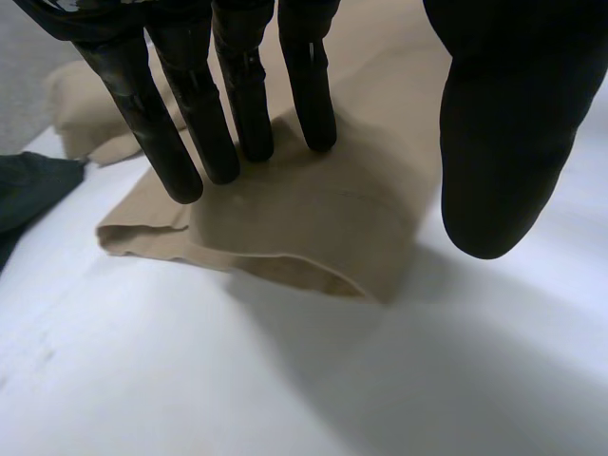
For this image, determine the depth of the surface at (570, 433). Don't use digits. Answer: One hundred eighteen millimetres
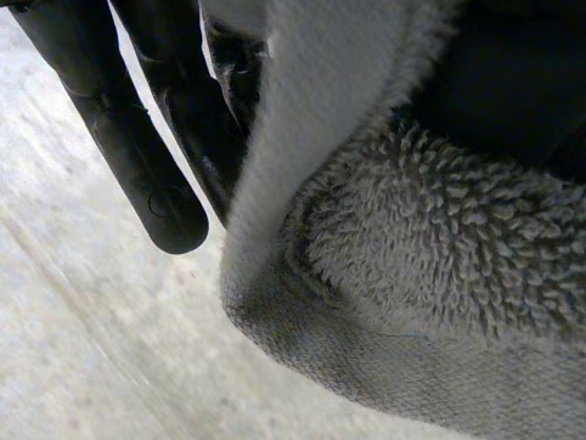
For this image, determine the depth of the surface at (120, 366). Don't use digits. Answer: Six hundred eighty-five millimetres
